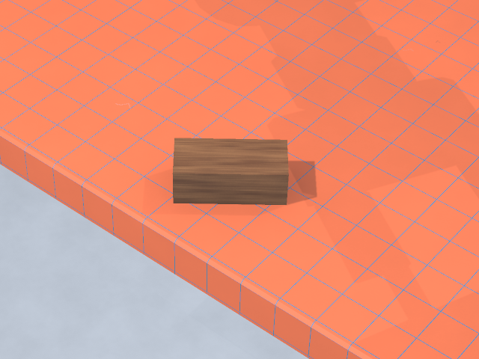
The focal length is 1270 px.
Question: How far is the spot at pixel <334, 202> from me, looking through this camera?
Answer: 73.7 centimeters

Question: Let me check the distance from the spot at pixel <334, 202> to the block located at <230, 171>.
Answer: 6.5 centimeters

Question: Please verify whether the lens is less than 53 centimeters from the block located at <230, 171>. Yes or no?
Answer: no

Question: Estimate how far from the lens the spot at pixel <92, 330> is.
Answer: 162.2 centimeters

Question: How far is the spot at pixel <41, 305> away from the spot at pixel <250, 163>?
Answer: 97.8 centimeters

Question: Can you tell how far the spot at pixel <250, 163> is from the camera?
Answer: 72.4 centimeters

Question: The spot at pixel <271, 185> further away than the spot at pixel <41, 305>? Yes or no?
Answer: no

